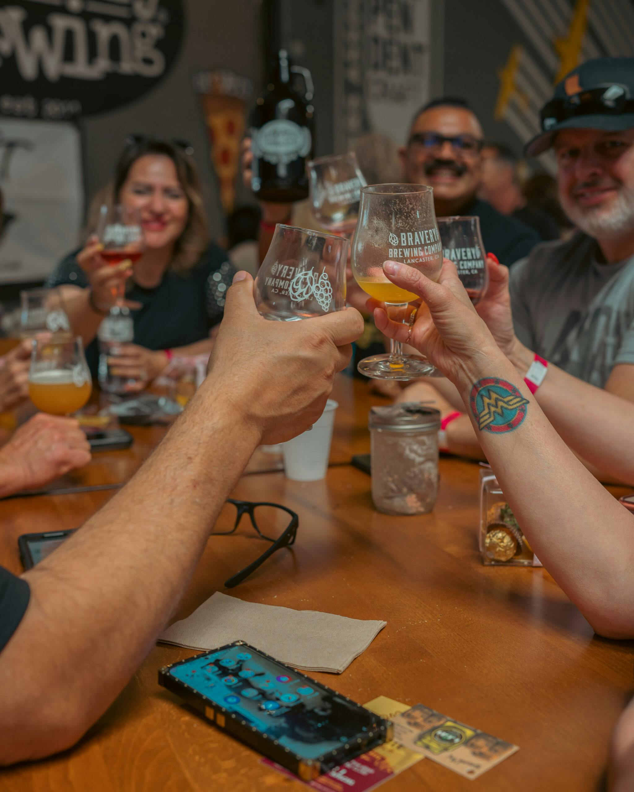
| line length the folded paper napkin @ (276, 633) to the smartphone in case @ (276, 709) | 12.2 centimeters |
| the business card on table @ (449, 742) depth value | 79.2 centimeters |
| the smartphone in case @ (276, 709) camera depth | 80.1 centimeters |
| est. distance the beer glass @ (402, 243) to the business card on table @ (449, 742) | 41.4 centimeters |
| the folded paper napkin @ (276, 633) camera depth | 92.0 centimeters |
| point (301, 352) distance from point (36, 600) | 28.8 centimeters |
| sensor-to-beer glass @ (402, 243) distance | 98.3 centimeters |
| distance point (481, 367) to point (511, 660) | 24.7 centimeters |
